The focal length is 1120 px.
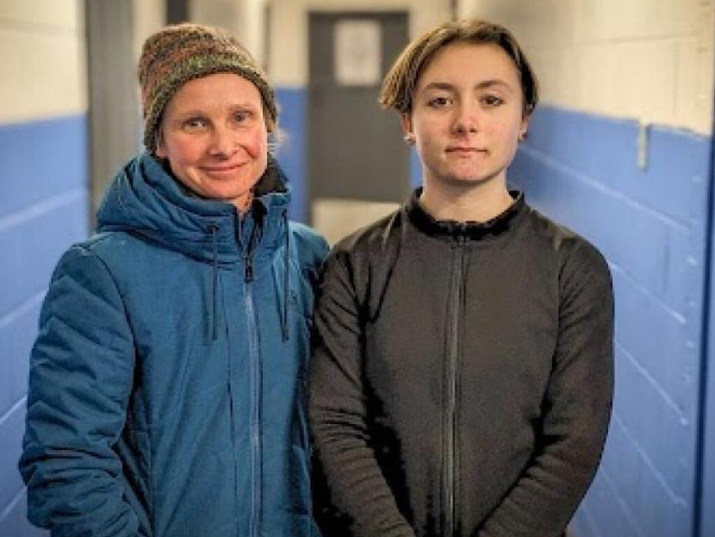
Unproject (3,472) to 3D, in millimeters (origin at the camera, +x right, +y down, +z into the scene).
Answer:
(-743, 428, 2353)

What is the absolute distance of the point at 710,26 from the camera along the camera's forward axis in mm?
2214

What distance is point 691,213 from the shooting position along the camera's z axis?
7.64ft

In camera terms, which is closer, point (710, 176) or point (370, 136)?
point (710, 176)

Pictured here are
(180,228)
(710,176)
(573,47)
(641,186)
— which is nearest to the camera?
(180,228)

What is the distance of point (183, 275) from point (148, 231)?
0.26 ft

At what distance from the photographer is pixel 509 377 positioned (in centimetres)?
160

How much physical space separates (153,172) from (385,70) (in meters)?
8.86

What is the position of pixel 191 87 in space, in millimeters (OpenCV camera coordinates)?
(-236, -258, 1604)

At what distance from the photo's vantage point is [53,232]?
2.81 meters

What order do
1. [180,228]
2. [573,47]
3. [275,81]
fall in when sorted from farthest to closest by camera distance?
[275,81]
[573,47]
[180,228]

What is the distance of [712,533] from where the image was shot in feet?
7.35

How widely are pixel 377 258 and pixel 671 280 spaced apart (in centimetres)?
106

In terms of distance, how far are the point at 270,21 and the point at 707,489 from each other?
7800mm

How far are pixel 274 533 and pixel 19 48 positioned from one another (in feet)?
4.73

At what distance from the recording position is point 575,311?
1.60m

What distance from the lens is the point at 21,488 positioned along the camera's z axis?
8.27 ft

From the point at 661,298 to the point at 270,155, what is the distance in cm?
121

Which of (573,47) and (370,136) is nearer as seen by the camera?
(573,47)

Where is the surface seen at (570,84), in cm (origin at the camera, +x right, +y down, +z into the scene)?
(71, -61, 375)

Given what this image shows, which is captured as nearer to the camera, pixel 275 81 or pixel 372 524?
pixel 372 524

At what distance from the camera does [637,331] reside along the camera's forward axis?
284 cm

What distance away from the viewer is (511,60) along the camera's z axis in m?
1.67
